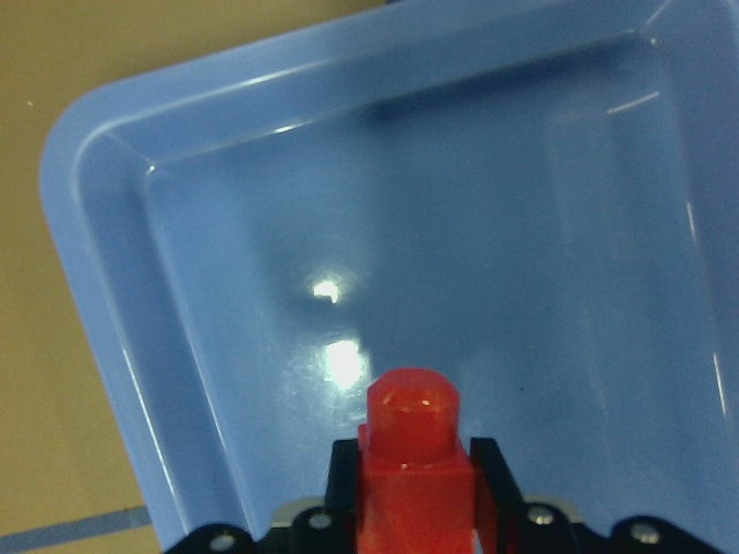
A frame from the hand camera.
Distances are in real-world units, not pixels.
Determine the distance from the spot at <663, 142> to the spot at <522, 113>. A rough figure will do. 59 mm
Locate a red block with one point. <412, 463>
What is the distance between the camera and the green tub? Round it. No green tub in view
i need the depth for the spot at <179, 218>
A rough figure will do. 218 mm
